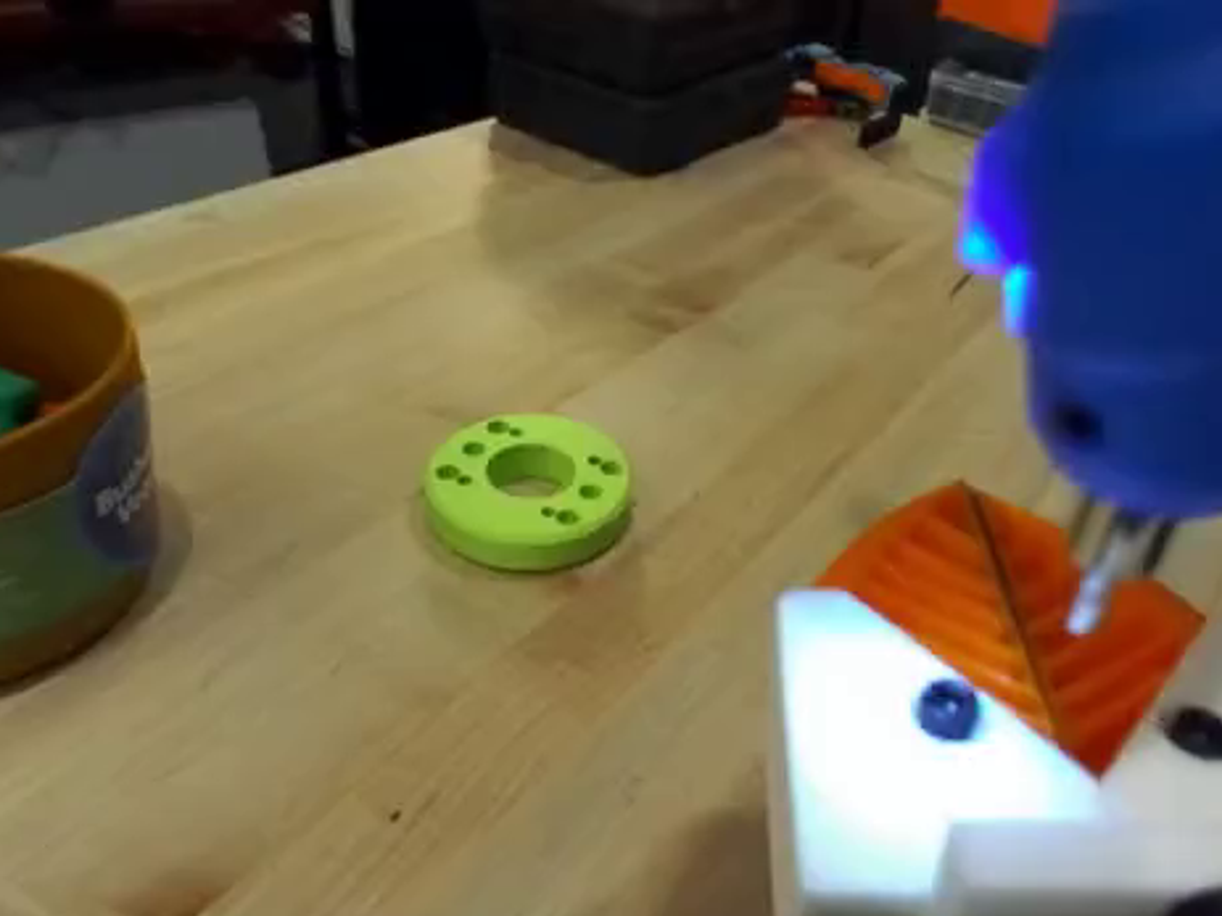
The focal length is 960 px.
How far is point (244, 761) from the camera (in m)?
0.311
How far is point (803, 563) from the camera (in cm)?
42.6
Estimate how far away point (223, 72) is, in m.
1.509
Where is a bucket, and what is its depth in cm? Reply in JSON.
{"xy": [30, 523], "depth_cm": 28.6}
